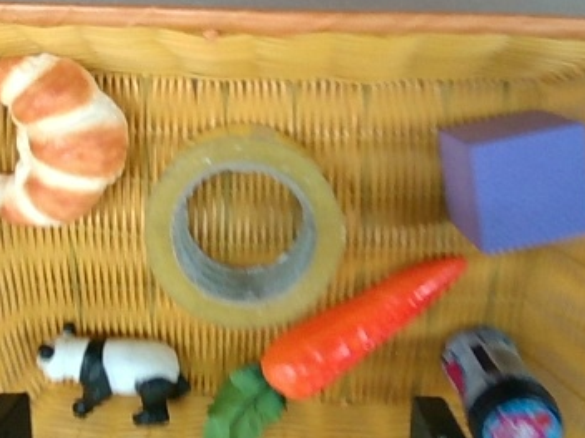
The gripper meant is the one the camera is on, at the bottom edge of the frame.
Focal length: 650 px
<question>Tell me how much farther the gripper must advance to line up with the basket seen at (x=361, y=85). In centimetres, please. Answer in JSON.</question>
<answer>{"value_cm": 23.4}</answer>
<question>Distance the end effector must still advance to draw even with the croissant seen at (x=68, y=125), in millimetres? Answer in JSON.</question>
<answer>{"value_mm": 189}</answer>
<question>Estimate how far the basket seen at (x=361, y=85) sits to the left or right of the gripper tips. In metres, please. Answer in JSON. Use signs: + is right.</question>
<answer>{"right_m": 0.070}</answer>
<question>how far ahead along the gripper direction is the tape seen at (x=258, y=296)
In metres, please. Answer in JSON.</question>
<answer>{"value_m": 0.211}</answer>
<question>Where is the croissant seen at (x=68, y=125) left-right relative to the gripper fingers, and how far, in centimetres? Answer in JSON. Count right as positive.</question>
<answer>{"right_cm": -9.3}</answer>
